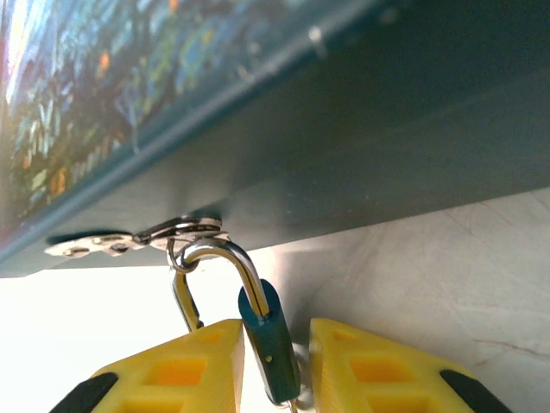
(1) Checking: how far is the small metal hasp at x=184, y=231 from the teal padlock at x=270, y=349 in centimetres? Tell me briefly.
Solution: Straight line: 4.0 cm.
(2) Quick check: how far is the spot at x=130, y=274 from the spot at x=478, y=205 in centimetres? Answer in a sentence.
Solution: That's roughly 17.6 cm.
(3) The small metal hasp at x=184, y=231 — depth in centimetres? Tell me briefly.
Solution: Maybe 7.4 cm.
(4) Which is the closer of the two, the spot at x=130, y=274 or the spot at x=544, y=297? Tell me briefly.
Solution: The spot at x=544, y=297.
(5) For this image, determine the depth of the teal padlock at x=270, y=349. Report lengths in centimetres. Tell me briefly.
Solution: Looks like 8.9 cm.
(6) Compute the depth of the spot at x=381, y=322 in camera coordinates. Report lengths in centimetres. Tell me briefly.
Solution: 9.0 cm.
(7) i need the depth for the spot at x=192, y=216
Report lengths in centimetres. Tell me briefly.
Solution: Maybe 7.1 cm.
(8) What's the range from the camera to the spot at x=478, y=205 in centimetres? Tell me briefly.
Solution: Around 7.7 cm.
